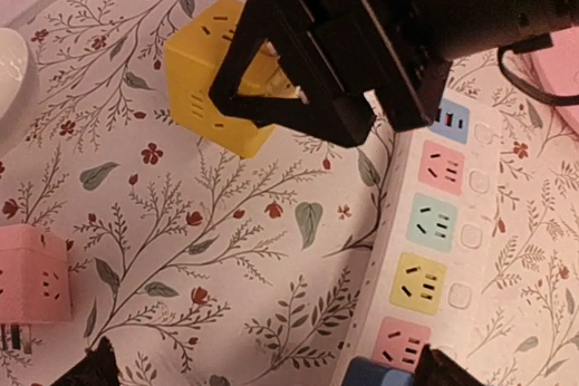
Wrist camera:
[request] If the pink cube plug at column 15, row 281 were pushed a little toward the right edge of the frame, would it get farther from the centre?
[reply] no
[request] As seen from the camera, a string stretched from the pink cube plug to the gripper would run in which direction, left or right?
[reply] right
